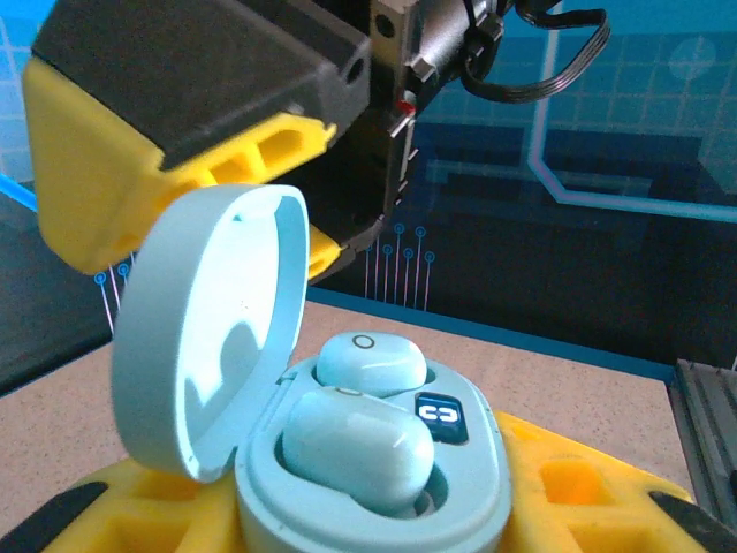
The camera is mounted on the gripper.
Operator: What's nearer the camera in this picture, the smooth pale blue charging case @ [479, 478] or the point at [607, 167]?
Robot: the smooth pale blue charging case @ [479, 478]
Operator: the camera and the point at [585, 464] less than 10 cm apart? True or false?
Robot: true
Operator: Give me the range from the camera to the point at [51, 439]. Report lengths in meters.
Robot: 0.449 m
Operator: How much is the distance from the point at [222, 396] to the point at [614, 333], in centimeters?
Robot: 67.4 cm
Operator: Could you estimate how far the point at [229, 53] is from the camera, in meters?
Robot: 0.082 m
